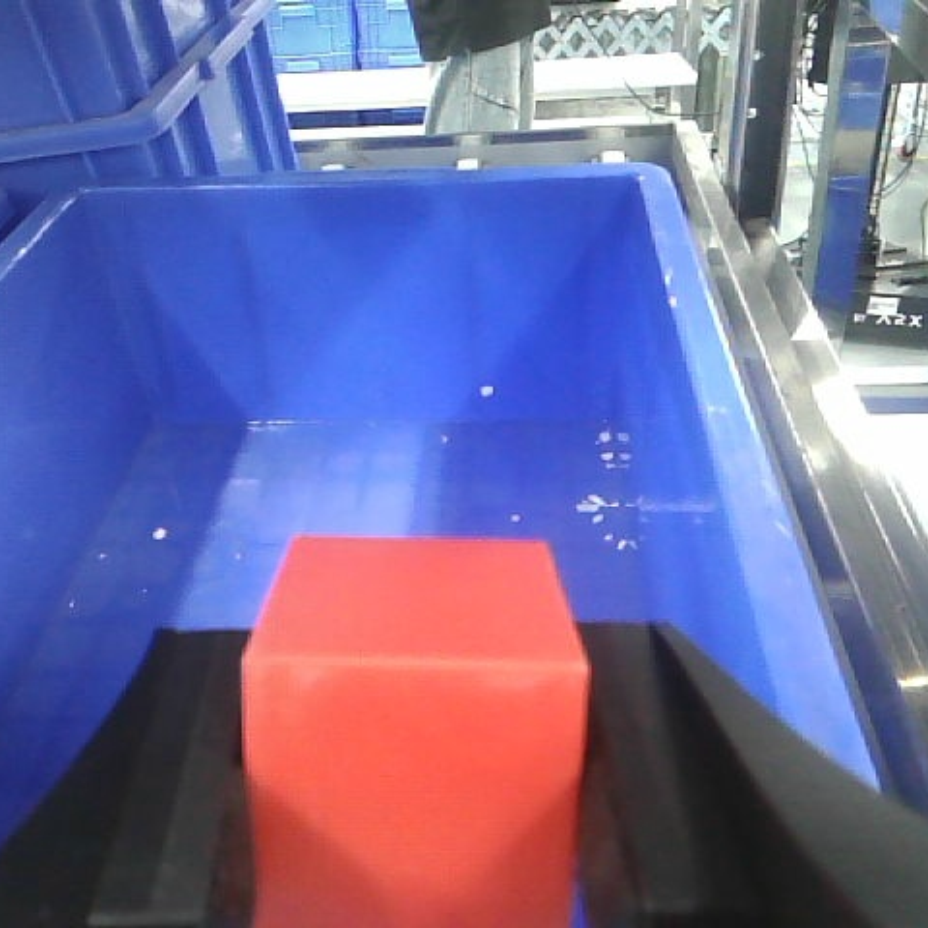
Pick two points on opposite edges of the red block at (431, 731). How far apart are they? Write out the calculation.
Actual size ≈ 3.4 cm
Edge pixels: (242, 731), (586, 731)
Size in pixels = 586 - 242 = 344 px
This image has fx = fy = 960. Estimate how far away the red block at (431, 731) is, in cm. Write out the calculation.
Distance = focal length · actual size / size in pixels = 960 · 3.4 / 344 = 9.5 cm
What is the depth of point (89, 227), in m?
0.565
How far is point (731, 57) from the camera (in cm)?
85.4
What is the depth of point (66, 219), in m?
0.542
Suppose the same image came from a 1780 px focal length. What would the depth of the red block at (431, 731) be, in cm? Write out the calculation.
Distance = focal length · actual size / size in pixels = 1780 · 3.4 / 344 = 17.6 cm
